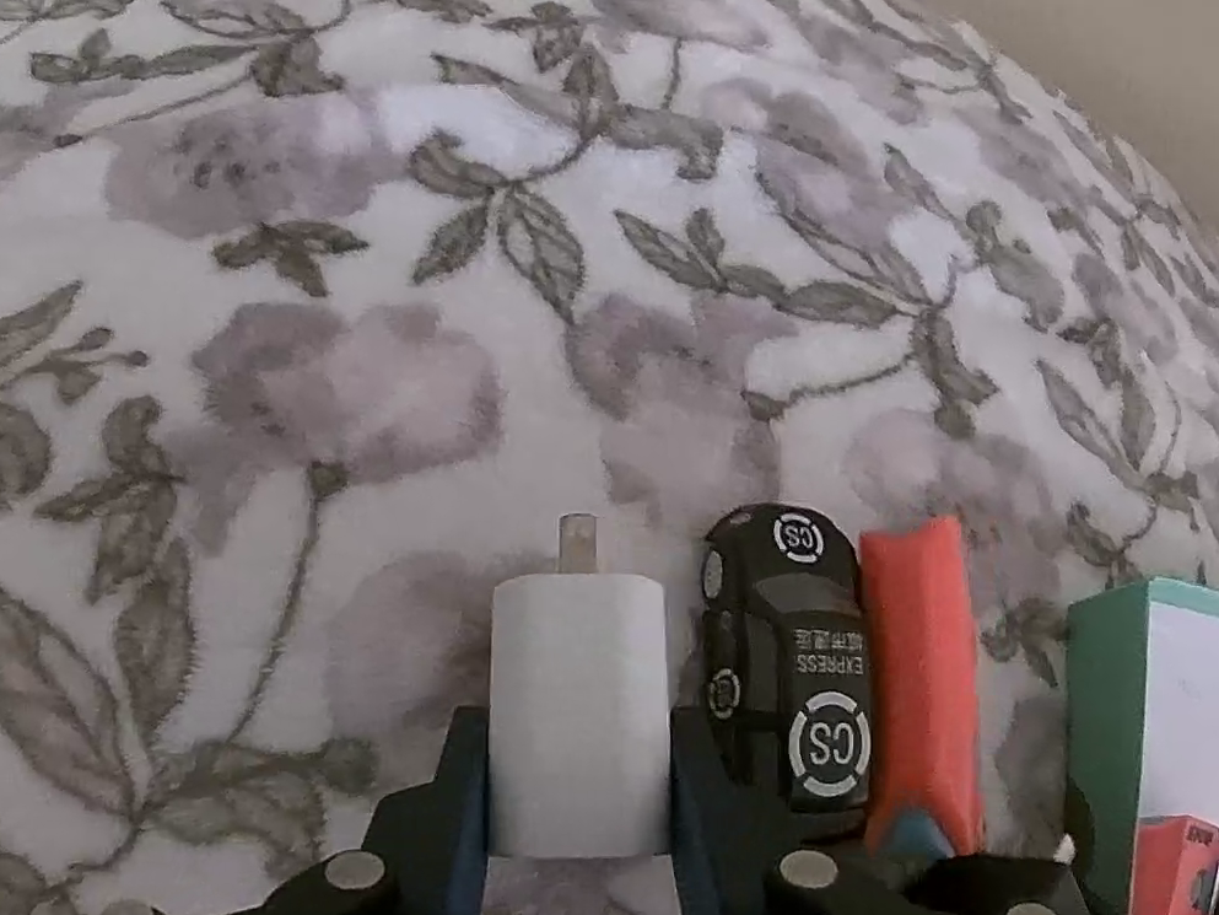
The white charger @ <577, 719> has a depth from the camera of 10.4 cm.
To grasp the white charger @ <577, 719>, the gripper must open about 2.6 cm.
